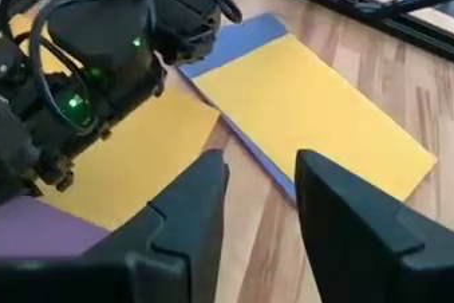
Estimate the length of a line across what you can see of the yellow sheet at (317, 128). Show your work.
Real span ≈ 30.5 cm
Opposite edges: (236, 59), (400, 199)
Span in pixels = √((400 − 236)² + (199 − 59)²) = 216 px
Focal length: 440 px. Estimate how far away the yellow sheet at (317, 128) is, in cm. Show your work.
Distance from the camera = focal length × real span ÷ span in pixels = 440 × 30.5 ÷ 216 = 62.1 cm
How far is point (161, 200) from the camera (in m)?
0.077
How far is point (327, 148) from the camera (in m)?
0.597
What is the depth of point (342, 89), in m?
0.693
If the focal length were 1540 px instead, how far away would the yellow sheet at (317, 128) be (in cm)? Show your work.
Distance from the camera = focal length × real span ÷ span in pixels = 1540 × 30.5 ÷ 216 = 217.5 cm
